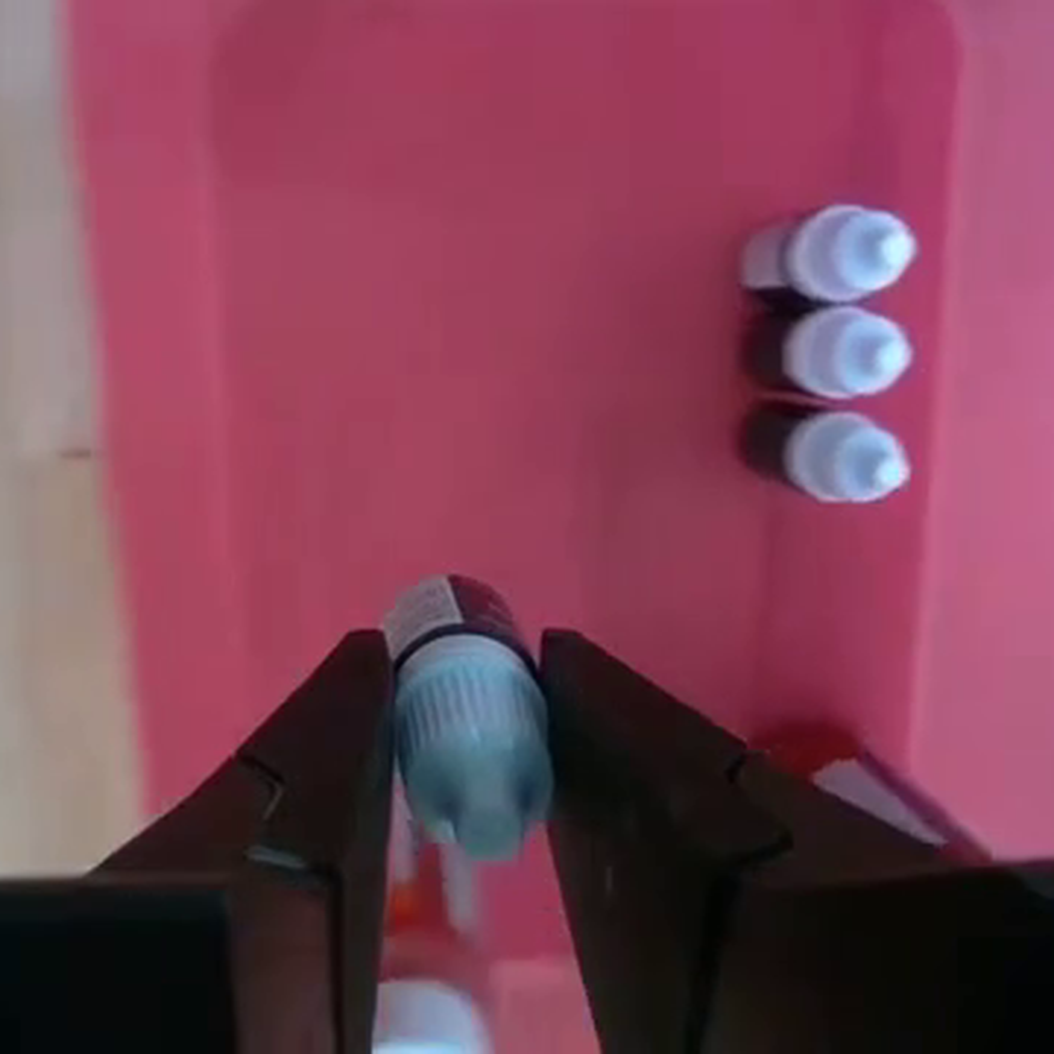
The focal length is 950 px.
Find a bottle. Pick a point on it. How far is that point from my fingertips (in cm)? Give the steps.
Where the fingertips would meet: at (484, 688), depth ≈ 10.9 cm
Bottle: at (827, 259), depth ≈ 17.6 cm
Ahead = object depth − fingertip depth = 17.6 − 10.9 = 6.7 cm
Right of the fingertips ≈ 7.1 cm
Down from the fingertips ≈ -6.8 cm
Straight-line distance = √(ahead² + right² + down²) = √(6.7² + 7.1² + (-6.8)²) = 11.9 cm
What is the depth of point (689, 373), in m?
0.217
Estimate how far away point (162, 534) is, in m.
0.222
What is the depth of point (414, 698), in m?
0.097
